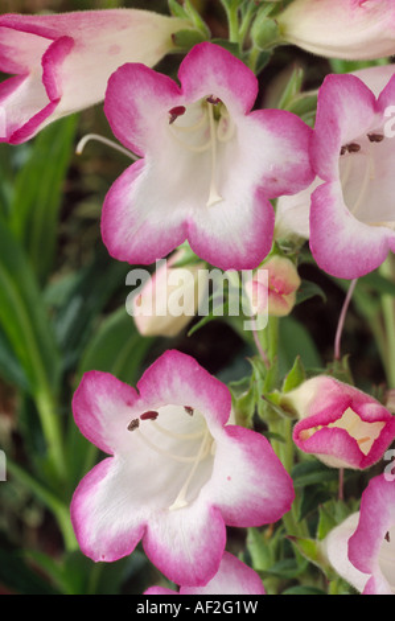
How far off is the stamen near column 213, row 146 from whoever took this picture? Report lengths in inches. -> 9.0 inches
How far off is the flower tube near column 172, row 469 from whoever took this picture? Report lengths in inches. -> 9.3 inches
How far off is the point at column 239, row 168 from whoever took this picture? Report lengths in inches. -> 8.6 inches
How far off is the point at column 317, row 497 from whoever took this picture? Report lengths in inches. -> 9.5 inches
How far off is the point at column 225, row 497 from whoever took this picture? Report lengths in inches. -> 8.4 inches
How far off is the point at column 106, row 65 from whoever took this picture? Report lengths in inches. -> 8.8 inches
